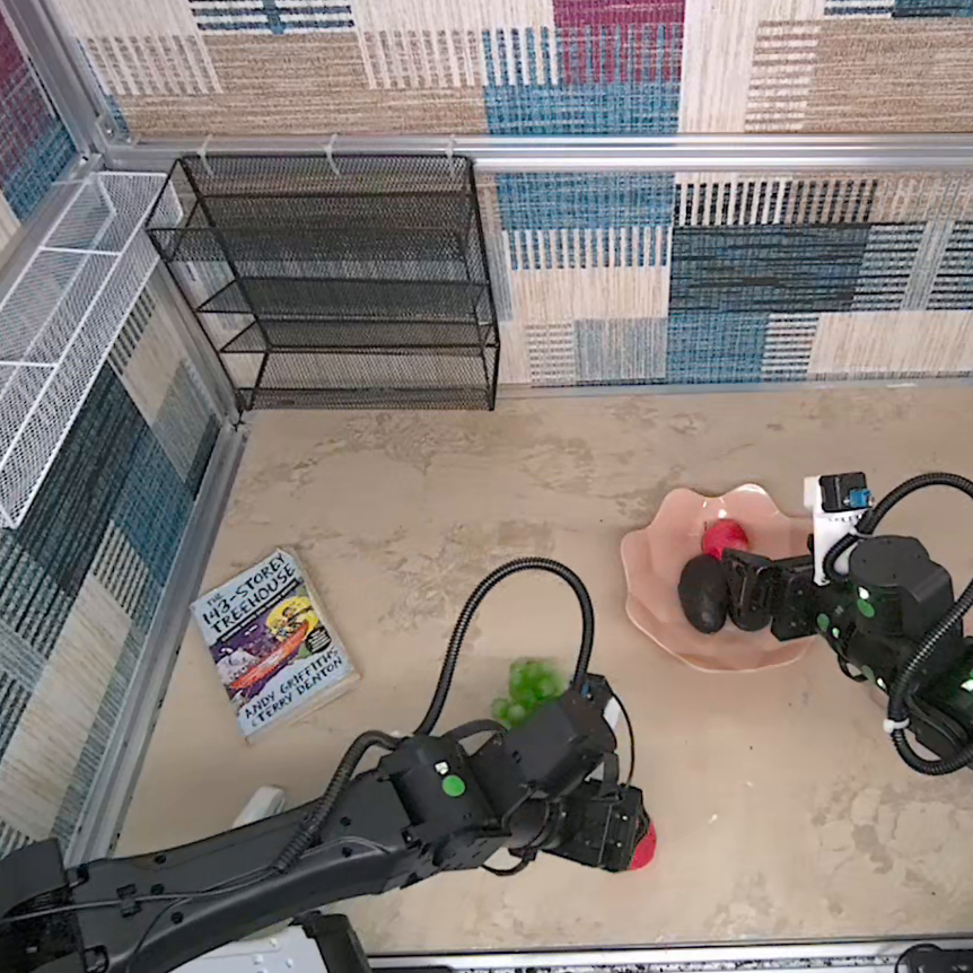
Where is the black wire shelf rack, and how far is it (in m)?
(323, 282), 1.129 m
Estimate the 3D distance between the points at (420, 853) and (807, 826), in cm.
46.1
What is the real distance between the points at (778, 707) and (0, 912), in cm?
69.8
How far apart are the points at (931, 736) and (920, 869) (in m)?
0.31
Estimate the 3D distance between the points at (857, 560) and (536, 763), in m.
0.27
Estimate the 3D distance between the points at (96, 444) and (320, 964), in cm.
62.3
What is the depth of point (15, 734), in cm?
82.0
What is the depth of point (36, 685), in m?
0.85
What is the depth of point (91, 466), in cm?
94.6
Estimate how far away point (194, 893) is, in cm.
46.0
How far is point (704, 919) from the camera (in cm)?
79.9
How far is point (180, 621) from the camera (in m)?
1.03
